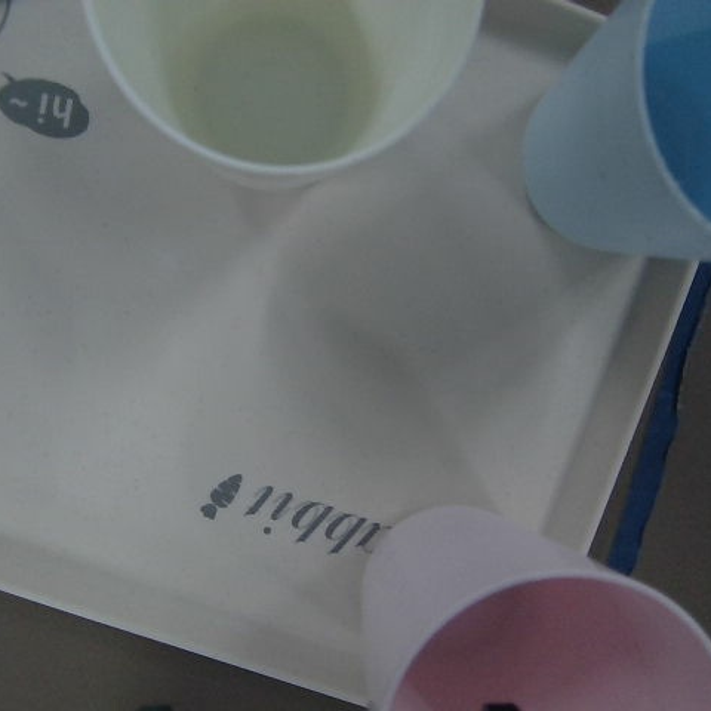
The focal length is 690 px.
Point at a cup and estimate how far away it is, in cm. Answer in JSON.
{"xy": [285, 92], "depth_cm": 20.8}
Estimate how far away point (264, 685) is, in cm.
22.5
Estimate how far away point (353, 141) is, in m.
0.202
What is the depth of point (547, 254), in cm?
21.5
